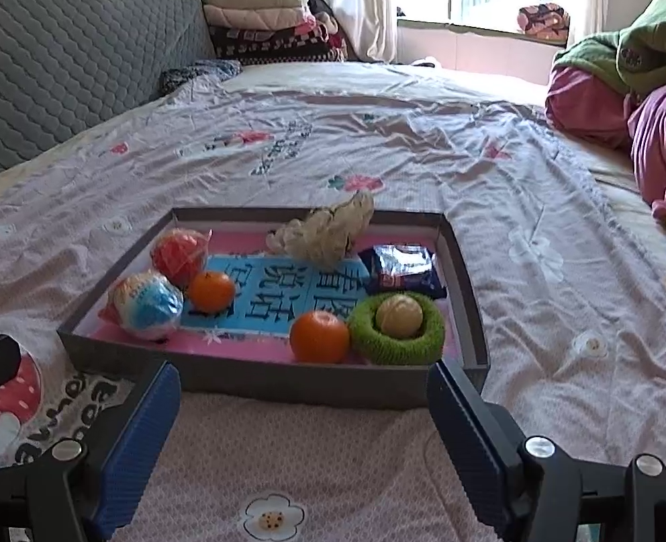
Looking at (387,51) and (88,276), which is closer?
(88,276)

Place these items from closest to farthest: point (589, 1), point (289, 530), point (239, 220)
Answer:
point (289, 530)
point (239, 220)
point (589, 1)

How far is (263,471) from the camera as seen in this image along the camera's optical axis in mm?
215

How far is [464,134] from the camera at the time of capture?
73.9cm

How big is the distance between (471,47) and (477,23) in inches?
12.20

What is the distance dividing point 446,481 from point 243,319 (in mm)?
195

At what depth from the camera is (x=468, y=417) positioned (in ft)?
0.30

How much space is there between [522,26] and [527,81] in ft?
1.36

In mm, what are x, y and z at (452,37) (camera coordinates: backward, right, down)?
(-2494, 867, -1624)

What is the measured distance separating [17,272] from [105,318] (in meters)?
0.19

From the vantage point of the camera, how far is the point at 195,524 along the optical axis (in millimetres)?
185

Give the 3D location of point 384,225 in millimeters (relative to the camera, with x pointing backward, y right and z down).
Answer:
(-432, 54, -47)

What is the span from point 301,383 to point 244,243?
220 mm

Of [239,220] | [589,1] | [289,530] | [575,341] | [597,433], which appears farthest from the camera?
[589,1]

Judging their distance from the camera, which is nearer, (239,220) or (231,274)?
(231,274)

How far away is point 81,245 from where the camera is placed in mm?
409

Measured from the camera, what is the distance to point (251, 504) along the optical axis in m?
0.20

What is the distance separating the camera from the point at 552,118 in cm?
87.3

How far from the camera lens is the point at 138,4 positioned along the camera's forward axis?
3.683ft

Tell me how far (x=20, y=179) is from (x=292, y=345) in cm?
69.6

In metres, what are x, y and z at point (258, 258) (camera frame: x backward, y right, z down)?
(-0.402, -0.074, -0.012)

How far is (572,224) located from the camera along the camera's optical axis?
45.9 cm

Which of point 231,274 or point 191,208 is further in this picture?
point 191,208
